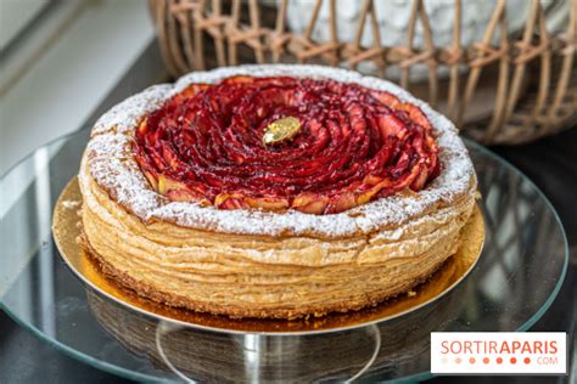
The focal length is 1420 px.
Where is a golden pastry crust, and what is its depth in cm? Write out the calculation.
Position in the image: (265, 241)
Endpoints: (83, 219), (459, 241)
Apparent size = sqrt((459 - 83)**2 + (241 - 219)**2) = 377 px
Physical size ~ 19.8 cm
Depth = focal length * physical size / apparent size = 1420 * 19.8 / 377 = 74.6 cm
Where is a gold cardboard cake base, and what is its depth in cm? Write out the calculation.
Position in the image: (228, 323)
Endpoints: (71, 269), (458, 283)
Apparent size = sqrt((458 - 71)**2 + (283 - 269)**2) = 387 px
Physical size ~ 21.2 cm
Depth = focal length * physical size / apparent size = 1420 * 21.2 / 387 = 77.8 cm
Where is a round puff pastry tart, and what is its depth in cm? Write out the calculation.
Position in the image: (273, 190)
Endpoints: (83, 193), (474, 186)
Apparent size = sqrt((474 - 83)**2 + (193 - 186)**2) = 391 px
Physical size ~ 21.0 cm
Depth = focal length * physical size / apparent size = 1420 * 21.0 / 391 = 76.3 cm
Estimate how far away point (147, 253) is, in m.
0.75
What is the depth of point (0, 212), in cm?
83.1
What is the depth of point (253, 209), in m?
0.74
